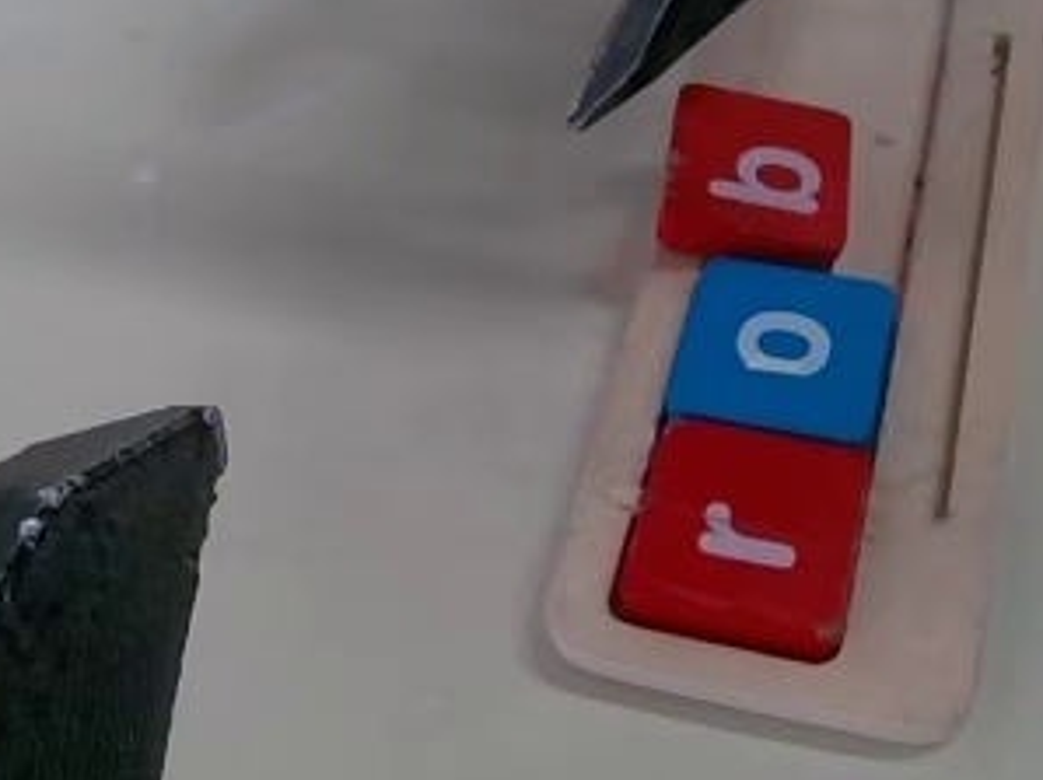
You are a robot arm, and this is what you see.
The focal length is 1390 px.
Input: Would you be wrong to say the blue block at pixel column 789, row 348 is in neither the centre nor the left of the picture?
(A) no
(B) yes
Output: (A) no
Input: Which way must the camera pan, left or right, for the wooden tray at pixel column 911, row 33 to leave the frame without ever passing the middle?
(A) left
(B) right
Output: (A) left
